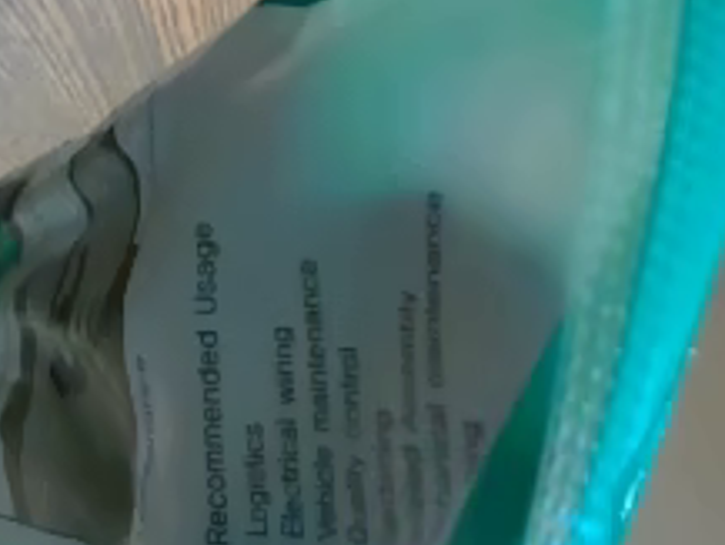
**Compare pixel (332, 379) with pixel (596, 379): which one is closer to the camera?**
pixel (596, 379)

**Straight-line distance, pixel (596, 379) to pixel (332, 379) in inches?**
~1.6 inches

**Give the depth of pixel (188, 499) relative to the camera. Answer in inches.**
~4.6 inches

**Say how far pixel (198, 302) is from pixel (245, 339). Answer in inches.**
~0.3 inches

**Work out how far pixel (429, 142) is from pixel (188, 499). Answer in inches.**
~1.9 inches

